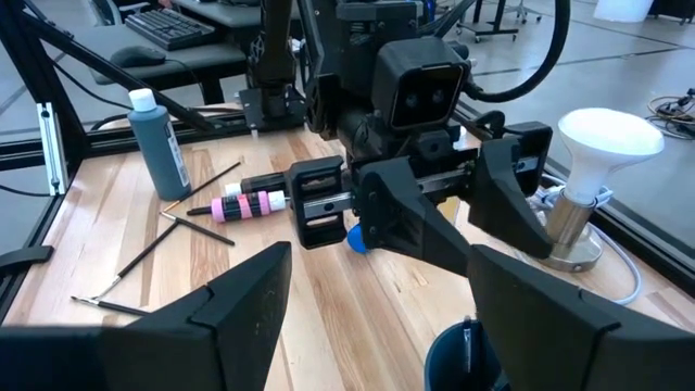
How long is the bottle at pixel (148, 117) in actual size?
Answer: About 16.3 cm.
